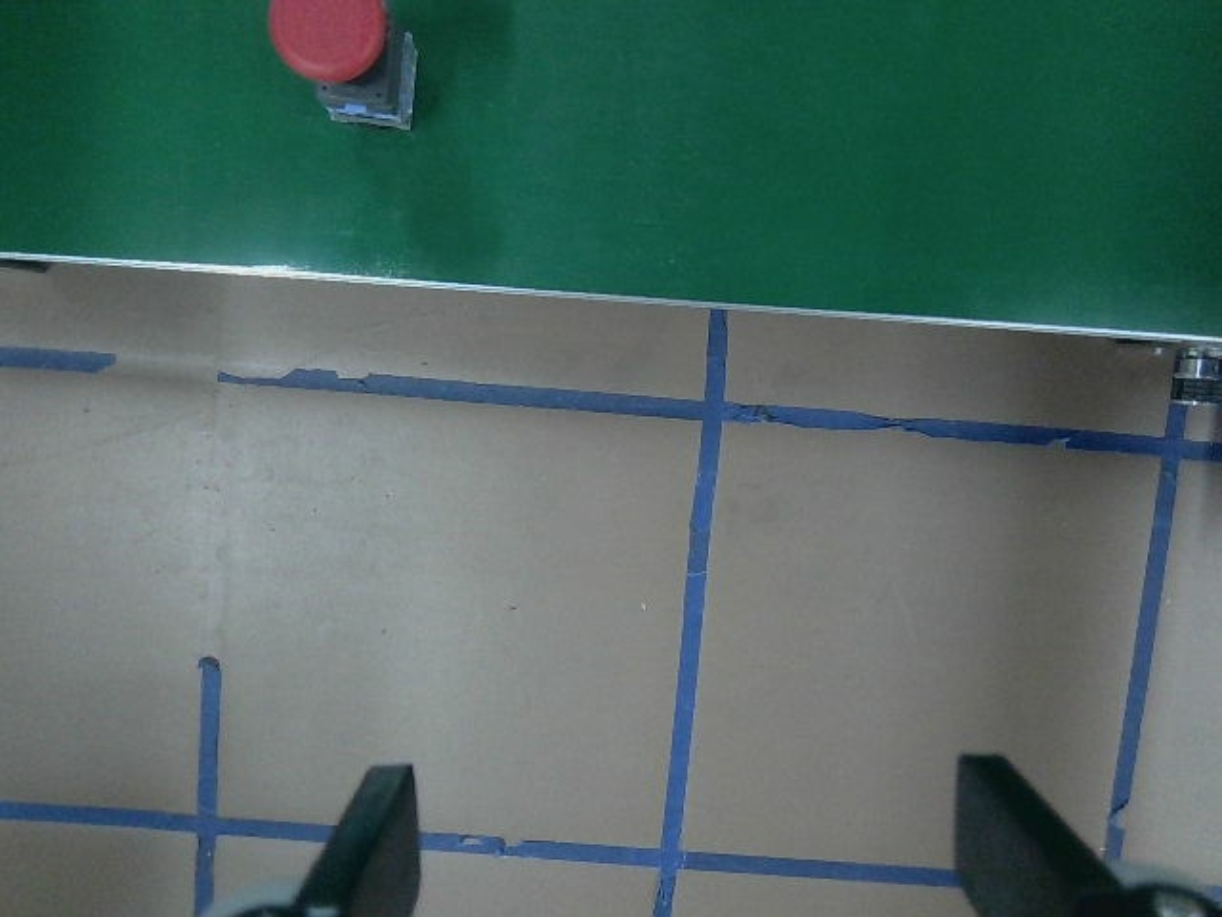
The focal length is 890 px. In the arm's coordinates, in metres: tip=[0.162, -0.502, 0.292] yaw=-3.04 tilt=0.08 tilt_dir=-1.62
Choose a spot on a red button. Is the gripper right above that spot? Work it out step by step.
Red button: at (329, 39)
Where the gripper would land: (633, 553)
Error right in the image ≈ -0.104 m
Error up in the image ≈ 0.197 m
Image right, in the arm's axes = (cos(yaw), sin(yaw)) = (cos(-3.04), sin(-3.04)) = (-0.995, -0.101)
Image up, in the arm's axes = (-sin(yaw), cos(yaw)) = (0.101, -0.995)
Move = error right × image right + error up × image up = -0.104 × (-0.995, -0.101) + 0.197 × (0.101, -0.995) = (0.123, -0.186) m
Target = tip + move = (0.162, -0.502) + (0.123, -0.186) = (0.285, -0.688) m
Length of the move = √(0.123² + (-0.186)²) = 0.223 m
Lined up (within 0.02 m)? 0.223 ≥ 0.02, so no
